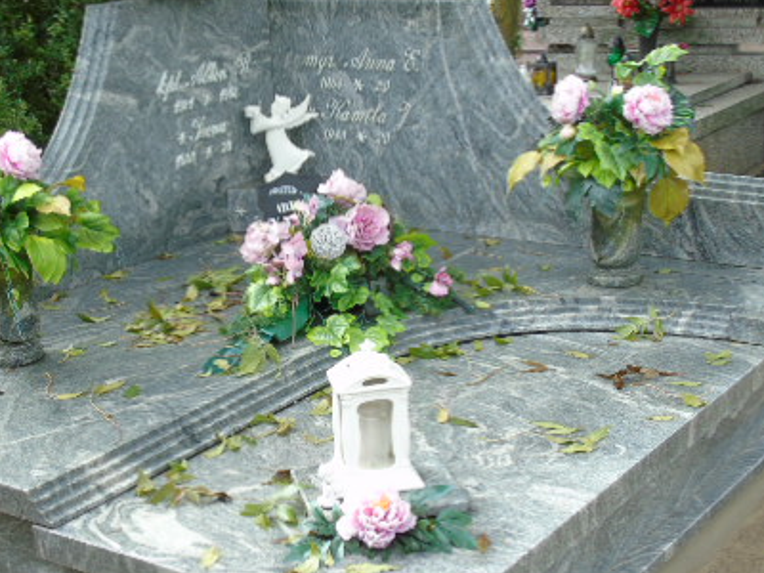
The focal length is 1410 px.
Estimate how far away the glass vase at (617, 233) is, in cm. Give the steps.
Edges: (616, 189), (613, 288)
True size ≈ 26.7 cm
Size in the image = √((616 - 613)² + (288 - 189)²) = 99 px
Distance from the camera = focal length × true size / size in the image = 1410 × 26.7 / 99 = 380.3 cm
